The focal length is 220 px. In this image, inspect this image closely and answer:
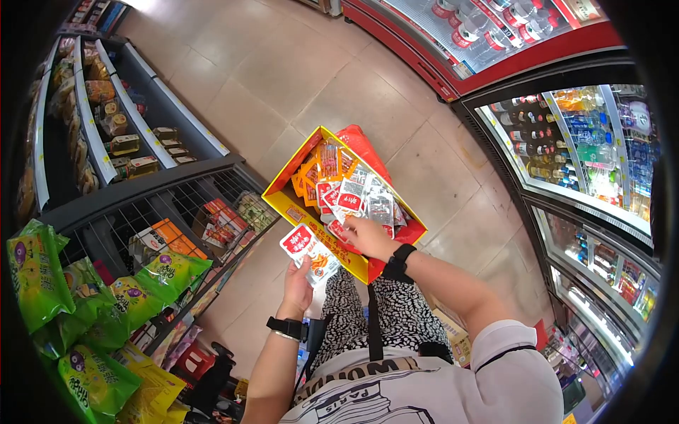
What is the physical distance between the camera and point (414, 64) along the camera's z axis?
0.779 metres

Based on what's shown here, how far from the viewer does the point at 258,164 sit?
42.23 inches

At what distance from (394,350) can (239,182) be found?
2.819 feet

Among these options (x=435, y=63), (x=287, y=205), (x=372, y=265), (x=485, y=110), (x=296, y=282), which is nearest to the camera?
(x=296, y=282)

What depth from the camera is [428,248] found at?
1.162 m

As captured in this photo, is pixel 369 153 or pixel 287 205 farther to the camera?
pixel 369 153

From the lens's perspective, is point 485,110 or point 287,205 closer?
point 287,205

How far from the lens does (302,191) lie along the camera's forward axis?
56.5 centimetres

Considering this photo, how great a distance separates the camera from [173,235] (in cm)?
41.6

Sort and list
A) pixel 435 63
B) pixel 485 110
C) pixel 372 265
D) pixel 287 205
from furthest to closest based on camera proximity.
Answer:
pixel 485 110, pixel 435 63, pixel 372 265, pixel 287 205

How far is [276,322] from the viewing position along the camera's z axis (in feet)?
1.142

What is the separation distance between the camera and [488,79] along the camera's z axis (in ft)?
1.623

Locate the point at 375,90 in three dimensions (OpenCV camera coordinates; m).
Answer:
(0.189, -0.594, 0.946)

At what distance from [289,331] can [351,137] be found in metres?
0.550

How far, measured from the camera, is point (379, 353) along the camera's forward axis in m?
0.308

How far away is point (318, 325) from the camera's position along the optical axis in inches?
15.04

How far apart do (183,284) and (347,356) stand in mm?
322

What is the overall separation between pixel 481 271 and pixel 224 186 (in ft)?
5.063

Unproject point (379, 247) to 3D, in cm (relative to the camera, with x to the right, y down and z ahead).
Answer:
(7.9, 6.8, 39.8)

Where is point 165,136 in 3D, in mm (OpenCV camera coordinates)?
(-827, -360, 758)

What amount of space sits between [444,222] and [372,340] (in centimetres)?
93.3

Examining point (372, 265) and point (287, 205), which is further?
point (372, 265)

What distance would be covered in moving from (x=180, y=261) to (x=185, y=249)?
13.6 cm
